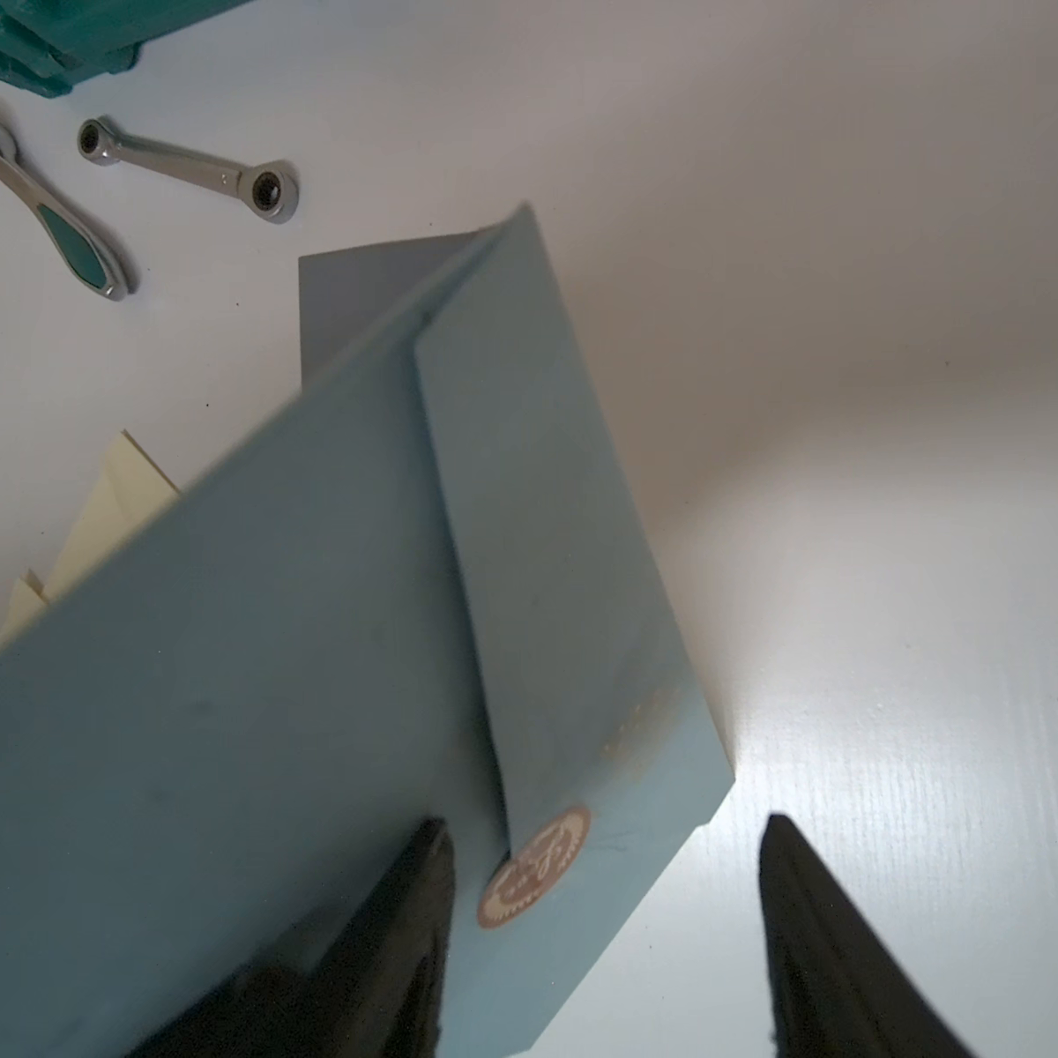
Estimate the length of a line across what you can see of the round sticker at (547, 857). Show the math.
Physical size ≈ 3.2 cm
Edge pixels: (479, 922), (590, 817)
Apparent size = √((590 - 479)² + (922 - 817)²) = 153 px
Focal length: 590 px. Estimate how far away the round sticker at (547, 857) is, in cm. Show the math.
Distance = focal length × physical size / apparent size = 590 × 3.2 / 153 = 12.3 cm
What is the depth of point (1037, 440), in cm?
19.8
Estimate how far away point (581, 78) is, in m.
0.239
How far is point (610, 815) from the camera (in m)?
0.155
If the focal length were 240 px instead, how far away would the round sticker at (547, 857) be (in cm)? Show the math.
Distance = focal length × physical size / apparent size = 240 × 3.2 / 153 = 5.0 cm
